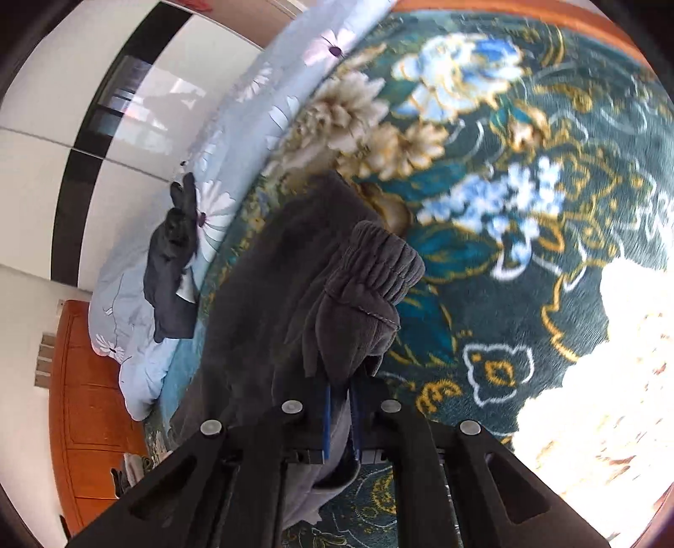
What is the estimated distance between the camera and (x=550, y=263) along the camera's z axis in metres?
0.102

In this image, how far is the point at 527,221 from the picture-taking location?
11.1cm

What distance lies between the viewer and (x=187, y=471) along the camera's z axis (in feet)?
0.161

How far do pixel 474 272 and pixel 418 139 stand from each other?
0.333ft

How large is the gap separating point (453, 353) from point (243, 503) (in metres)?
0.129

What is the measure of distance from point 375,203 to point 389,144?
0.050 m

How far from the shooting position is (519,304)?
4.46 inches

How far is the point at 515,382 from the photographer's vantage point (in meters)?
0.109

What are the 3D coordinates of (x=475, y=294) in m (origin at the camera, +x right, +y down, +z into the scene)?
(0.078, 0.003, 0.130)

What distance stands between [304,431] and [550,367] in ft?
0.418

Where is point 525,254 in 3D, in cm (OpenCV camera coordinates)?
(10.3, -1.9, 11.2)

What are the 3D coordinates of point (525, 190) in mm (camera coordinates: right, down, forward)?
(108, -56, 111)

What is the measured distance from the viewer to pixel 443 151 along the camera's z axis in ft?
0.470

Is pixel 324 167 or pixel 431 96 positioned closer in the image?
pixel 431 96

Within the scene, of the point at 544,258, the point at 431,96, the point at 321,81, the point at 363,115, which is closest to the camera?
the point at 544,258

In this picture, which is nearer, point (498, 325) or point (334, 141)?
point (498, 325)

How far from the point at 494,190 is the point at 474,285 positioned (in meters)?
0.058

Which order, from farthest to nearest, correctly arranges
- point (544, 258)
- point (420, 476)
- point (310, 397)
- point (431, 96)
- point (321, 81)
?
point (321, 81) > point (431, 96) > point (544, 258) > point (310, 397) > point (420, 476)

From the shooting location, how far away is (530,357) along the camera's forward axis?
10.6 cm

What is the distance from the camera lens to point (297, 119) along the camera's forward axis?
0.243 m

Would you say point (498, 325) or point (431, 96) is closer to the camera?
point (498, 325)

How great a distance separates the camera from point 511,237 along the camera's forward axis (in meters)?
0.117

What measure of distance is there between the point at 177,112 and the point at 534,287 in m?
0.673
